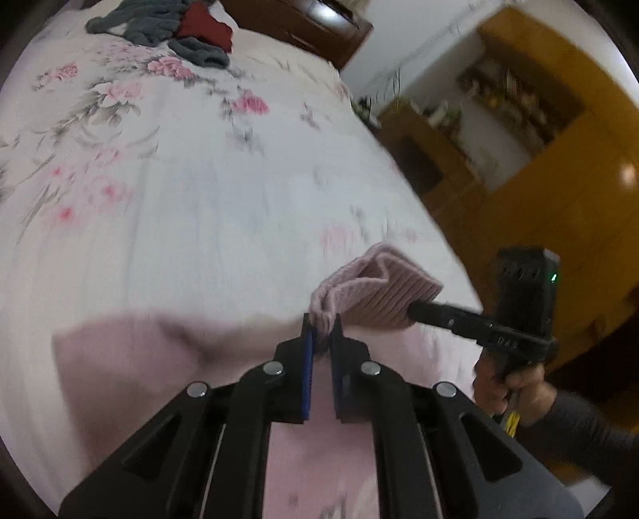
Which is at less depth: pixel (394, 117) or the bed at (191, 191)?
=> The bed at (191, 191) is the nearer one.
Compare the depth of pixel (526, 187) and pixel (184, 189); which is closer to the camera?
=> Closer: pixel (184, 189)
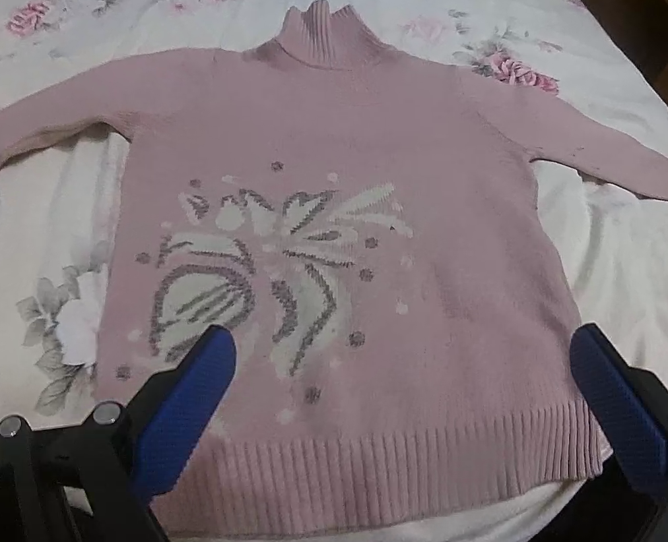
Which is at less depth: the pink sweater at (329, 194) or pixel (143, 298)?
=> Pixel (143, 298) is the nearer one.
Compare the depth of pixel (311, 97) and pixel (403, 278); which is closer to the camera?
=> Closer: pixel (403, 278)
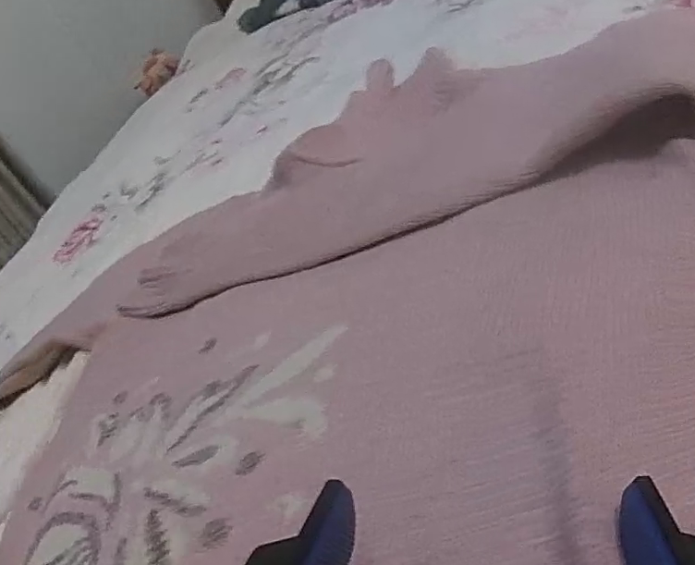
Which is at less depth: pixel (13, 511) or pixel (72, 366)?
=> Pixel (13, 511) is the nearer one.
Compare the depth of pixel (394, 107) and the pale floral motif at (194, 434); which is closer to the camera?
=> Closer: the pale floral motif at (194, 434)
